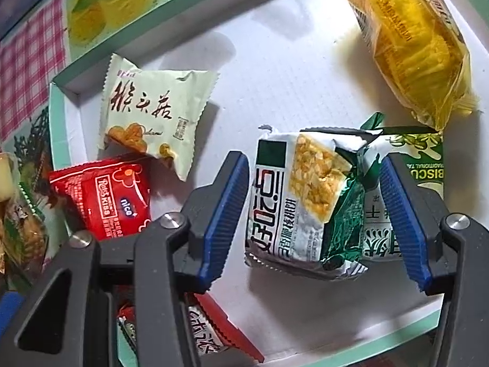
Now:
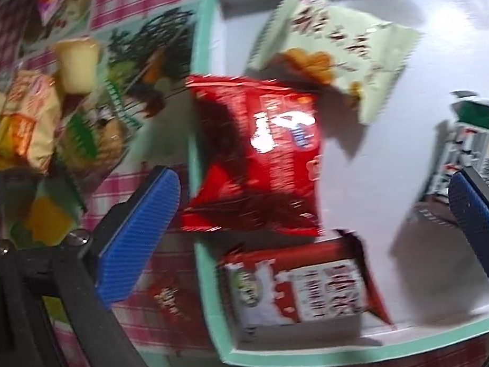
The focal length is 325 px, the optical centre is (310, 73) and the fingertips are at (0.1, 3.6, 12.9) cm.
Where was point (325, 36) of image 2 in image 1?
[133, 107]
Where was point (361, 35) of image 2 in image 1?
[163, 95]
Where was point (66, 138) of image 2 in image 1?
[5, 240]
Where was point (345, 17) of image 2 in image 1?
[149, 81]
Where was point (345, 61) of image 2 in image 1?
[151, 127]
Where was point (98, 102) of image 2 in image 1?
[16, 205]
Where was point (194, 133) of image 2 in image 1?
[66, 219]
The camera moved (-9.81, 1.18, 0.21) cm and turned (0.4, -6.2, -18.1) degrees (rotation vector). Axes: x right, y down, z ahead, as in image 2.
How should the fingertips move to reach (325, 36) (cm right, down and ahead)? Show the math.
Match in image 1: (133, 107)
Lens distortion: too large to triangulate
Depth by eye ~ 18.6 cm
Right of the camera = (x - centre x) * depth / focal length = (325 - 310) * 18.6 / 325 = 0.9 cm
Down from the camera = (y - centre y) * depth / focal length = (36 - 73) * 18.6 / 325 = -2.1 cm
Offset = (right, down, depth) - fingertips = (0.9, -2.1, 18.6) - (0.1, 3.6, 12.9) = (0.8, -5.7, 5.7) cm
Between the fingers? no
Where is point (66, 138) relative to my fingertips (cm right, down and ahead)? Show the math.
Match in image 1: (5, 240)
Lens distortion: too large to triangulate
Depth by eye ~ 17.6 cm
Right of the camera ~ -17.1 cm
Down from the camera ~ 4.5 cm
Offset = (right, down, depth) - fingertips = (-17.1, 4.5, 17.6) - (0.1, 3.6, 12.9) = (-17.2, 0.9, 4.7) cm
Between the fingers? no
